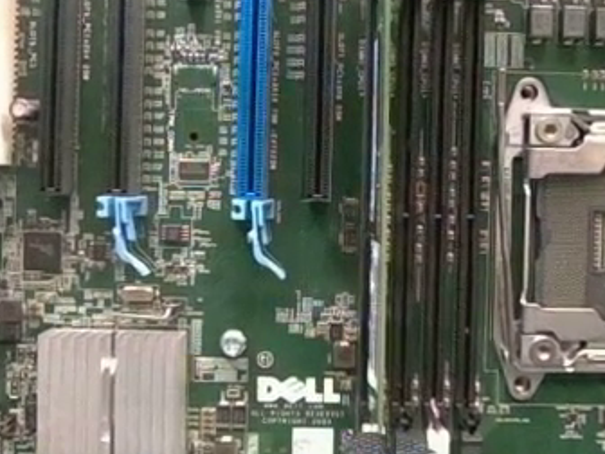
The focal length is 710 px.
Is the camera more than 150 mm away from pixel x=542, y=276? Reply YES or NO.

YES

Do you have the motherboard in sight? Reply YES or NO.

YES

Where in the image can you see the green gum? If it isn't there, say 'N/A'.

N/A

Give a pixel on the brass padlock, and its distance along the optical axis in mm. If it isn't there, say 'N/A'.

N/A

